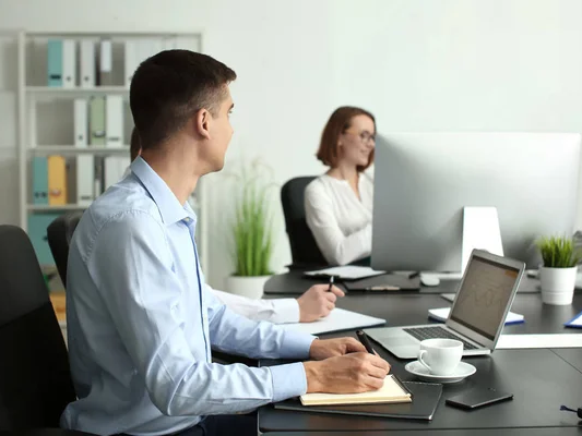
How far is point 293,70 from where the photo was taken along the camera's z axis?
15.8 ft

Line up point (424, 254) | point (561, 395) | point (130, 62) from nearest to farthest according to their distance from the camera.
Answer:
1. point (561, 395)
2. point (424, 254)
3. point (130, 62)

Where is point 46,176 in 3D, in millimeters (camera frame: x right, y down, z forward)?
(-1554, -267, 4583)

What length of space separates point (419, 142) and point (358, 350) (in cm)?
83

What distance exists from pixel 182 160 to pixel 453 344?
632mm

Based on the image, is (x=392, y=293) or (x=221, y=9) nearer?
(x=392, y=293)

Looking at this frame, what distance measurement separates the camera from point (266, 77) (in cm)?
481

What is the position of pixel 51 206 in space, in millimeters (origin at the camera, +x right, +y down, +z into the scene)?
(-1515, -73, 4571)

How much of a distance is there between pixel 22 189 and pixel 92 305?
354cm

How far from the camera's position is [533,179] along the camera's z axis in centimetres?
212

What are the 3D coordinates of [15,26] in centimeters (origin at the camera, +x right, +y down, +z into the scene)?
(-182, -127, 478)

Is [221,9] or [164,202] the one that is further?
[221,9]

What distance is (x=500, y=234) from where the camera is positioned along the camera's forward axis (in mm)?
2137

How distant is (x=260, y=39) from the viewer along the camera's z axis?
189 inches

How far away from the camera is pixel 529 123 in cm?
481

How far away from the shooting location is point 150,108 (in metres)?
1.39

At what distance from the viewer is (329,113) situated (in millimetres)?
4811

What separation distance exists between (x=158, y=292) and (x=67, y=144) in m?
3.90

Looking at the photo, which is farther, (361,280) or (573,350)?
(361,280)

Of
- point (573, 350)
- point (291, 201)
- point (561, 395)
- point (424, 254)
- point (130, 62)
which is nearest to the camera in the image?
point (561, 395)

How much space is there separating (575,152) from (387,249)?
63 centimetres

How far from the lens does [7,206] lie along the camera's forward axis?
4.86 meters

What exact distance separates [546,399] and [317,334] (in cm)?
62
